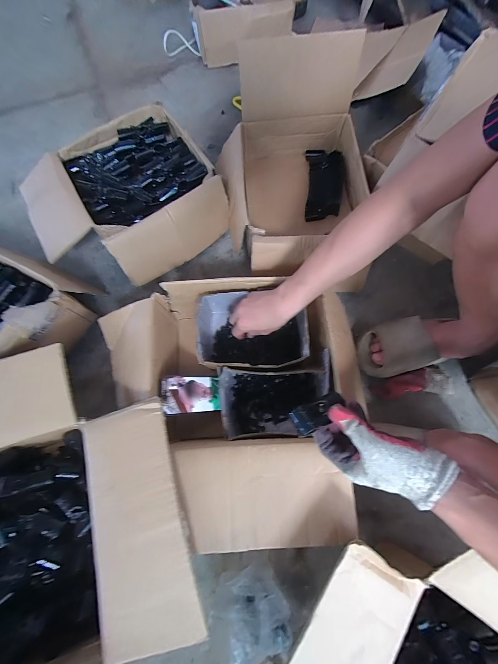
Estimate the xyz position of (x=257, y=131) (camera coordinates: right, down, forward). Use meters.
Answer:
(0.022, -0.512, 0.652)

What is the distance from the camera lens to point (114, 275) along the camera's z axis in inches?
26.19

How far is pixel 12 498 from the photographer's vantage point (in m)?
0.416

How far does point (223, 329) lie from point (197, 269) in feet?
0.617

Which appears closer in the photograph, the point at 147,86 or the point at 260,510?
the point at 260,510

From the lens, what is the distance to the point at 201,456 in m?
0.386

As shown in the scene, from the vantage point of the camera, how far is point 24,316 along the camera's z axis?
456mm

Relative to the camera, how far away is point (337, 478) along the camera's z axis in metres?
0.375

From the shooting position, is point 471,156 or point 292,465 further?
point 292,465

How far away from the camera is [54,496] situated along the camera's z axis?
0.429 metres

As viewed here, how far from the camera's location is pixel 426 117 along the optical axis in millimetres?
491

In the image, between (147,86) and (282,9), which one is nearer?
(282,9)

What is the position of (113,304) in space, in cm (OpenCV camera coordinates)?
(-33.8, -6.9, 63.8)

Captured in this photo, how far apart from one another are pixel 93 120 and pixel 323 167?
88.9cm

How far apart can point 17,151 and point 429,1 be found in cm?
150.4

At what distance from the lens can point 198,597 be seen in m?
0.317

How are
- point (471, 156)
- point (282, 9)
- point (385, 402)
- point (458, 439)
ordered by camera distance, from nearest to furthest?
point (471, 156)
point (458, 439)
point (385, 402)
point (282, 9)

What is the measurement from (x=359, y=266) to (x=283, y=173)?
0.447 meters

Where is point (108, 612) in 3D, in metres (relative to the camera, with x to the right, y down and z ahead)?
(-0.181, 0.361, 0.329)

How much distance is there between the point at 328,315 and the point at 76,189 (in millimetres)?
639

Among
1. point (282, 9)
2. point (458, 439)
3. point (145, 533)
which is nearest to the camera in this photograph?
point (145, 533)

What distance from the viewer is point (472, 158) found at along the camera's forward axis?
27.6 centimetres

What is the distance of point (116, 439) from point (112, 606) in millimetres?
202
